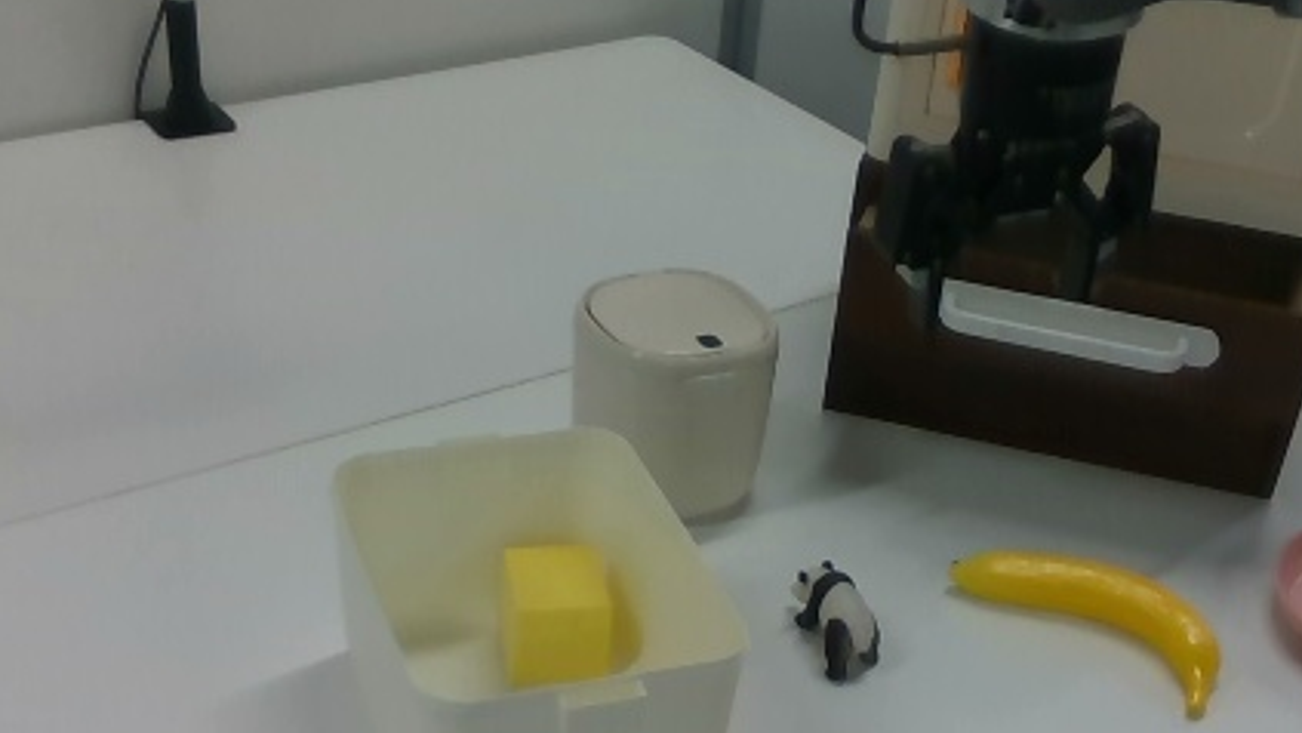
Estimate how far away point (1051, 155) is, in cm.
94.5
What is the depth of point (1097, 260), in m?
1.000
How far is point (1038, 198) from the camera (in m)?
0.959
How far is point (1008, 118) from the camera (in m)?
0.906
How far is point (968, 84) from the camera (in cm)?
92.4
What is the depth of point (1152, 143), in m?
0.963
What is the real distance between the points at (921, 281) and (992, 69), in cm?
12.0
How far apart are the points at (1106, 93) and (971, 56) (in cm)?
6.8
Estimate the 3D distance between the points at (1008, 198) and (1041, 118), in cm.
5.4
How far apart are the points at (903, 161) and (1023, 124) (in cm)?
6.3
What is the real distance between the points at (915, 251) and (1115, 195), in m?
0.127
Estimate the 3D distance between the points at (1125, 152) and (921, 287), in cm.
12.5
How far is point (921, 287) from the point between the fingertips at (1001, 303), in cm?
5.9
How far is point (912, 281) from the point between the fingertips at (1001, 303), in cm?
6.0
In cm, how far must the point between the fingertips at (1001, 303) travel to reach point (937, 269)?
6.1
